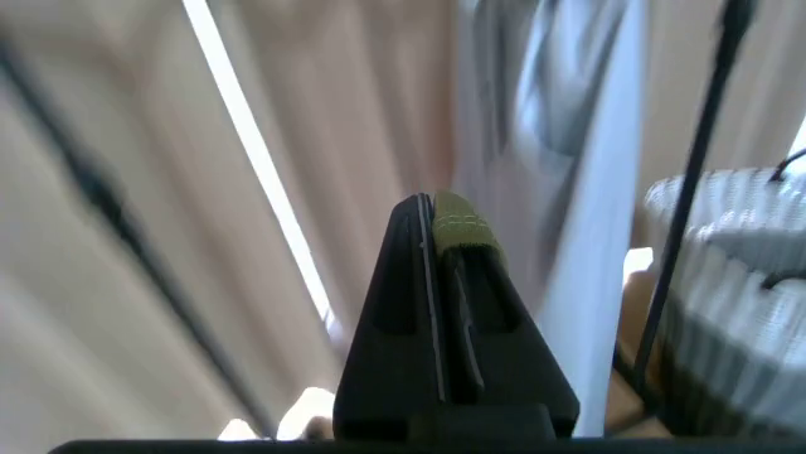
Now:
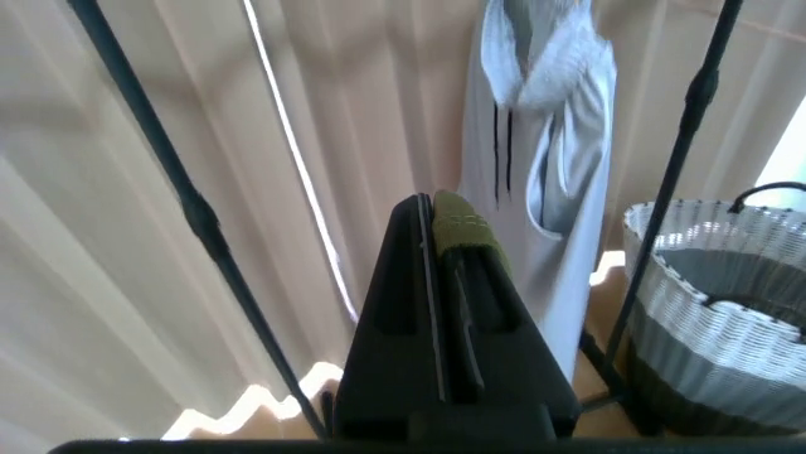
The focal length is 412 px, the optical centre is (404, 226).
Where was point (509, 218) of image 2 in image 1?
[508, 182]
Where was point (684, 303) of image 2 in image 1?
[736, 287]
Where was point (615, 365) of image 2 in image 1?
[648, 375]
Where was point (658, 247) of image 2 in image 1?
[690, 229]
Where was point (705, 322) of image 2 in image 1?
[767, 308]
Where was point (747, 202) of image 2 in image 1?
[789, 169]
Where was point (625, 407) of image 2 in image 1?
[666, 425]
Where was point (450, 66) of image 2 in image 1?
[427, 24]
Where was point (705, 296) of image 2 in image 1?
[763, 277]
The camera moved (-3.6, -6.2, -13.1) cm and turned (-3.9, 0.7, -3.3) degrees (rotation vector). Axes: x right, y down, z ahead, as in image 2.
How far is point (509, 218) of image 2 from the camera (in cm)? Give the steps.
Same point in image 1: (508, 182)
Lens distortion: small
Corrected for the turn = (508, 182) rotated by (3.9, -0.7, 3.3) degrees = (507, 160)
Shift in y = 160 - 218 = -58 px
Pixels from centre = 160 - 226 = -66 px
Depth = (focal length * move down - pixels from centre * move ahead) / shift = (412 * (-6.2) - (-66) * (-13.1)) / (-58) = (-2554.4 - 864.6) / (-58) = -3419 / (-58) = 58.9 cm
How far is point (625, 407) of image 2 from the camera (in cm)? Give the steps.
Same point in image 1: (666, 425)
Lens distortion: small
Corrected for the turn = (666, 425) rotated by (3.9, -0.7, 3.3) degrees = (641, 404)
Shift in x = 641 - 625 = 16 px
Pixels from centre = 641 - 404 = 237 px
Depth = (focal length * move right - pixels from centre * move ahead) / shift = (412 * (-3.6) - 237 * (-13.1)) / 16 = (-1483.2 - (-3104.7)) / 16 = 1621.5 / 16 = 101.3 cm
